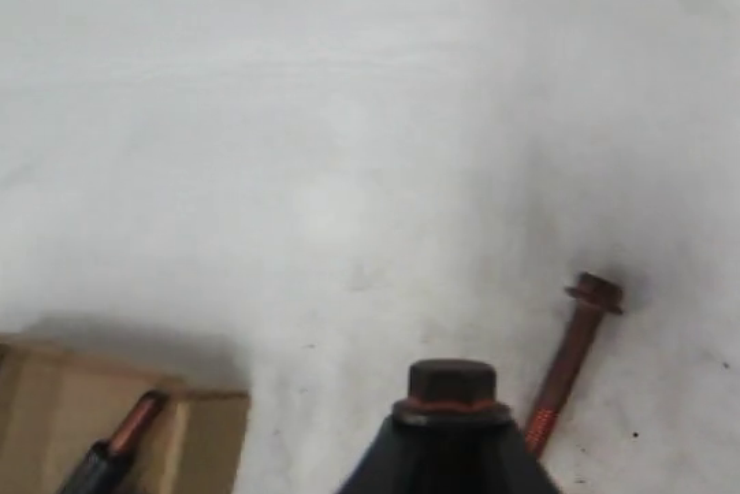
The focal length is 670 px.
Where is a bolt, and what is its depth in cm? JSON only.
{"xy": [597, 296], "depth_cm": 20.1}
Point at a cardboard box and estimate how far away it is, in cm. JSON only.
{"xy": [64, 398], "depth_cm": 28.1}
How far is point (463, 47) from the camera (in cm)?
22.3
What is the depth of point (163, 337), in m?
0.27
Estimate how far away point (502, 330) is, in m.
0.22
